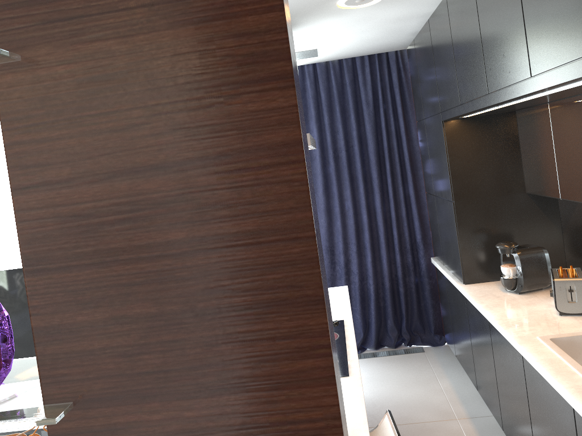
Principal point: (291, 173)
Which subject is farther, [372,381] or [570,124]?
[372,381]

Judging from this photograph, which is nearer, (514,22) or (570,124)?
(514,22)

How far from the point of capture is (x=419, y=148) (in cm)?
433

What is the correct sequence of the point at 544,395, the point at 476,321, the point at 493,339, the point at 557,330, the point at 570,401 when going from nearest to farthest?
1. the point at 570,401
2. the point at 544,395
3. the point at 557,330
4. the point at 493,339
5. the point at 476,321

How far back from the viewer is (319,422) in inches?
17.7

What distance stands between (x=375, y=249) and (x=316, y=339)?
408cm

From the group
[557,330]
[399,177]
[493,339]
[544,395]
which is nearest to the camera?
[544,395]

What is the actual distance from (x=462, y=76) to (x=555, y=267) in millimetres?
1523

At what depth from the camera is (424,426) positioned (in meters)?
3.11

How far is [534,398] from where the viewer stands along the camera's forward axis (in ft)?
7.48

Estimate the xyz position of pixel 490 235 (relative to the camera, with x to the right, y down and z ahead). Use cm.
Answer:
(132, 41, 333)

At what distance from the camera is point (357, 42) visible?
3765mm

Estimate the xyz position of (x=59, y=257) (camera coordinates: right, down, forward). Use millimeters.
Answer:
(-213, 78, 462)

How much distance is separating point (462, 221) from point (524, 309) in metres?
0.75

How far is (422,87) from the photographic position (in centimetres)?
381

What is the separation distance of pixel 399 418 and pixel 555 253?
1.48 metres

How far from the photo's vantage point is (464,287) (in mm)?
3299

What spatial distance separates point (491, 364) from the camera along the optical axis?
294 centimetres

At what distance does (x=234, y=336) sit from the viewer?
1.49ft

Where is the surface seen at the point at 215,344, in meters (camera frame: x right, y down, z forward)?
(-0.07, 0.16, 0.45)

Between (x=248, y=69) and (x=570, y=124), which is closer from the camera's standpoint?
(x=248, y=69)

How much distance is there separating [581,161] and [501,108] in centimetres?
48

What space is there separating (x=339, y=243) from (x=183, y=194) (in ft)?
13.2
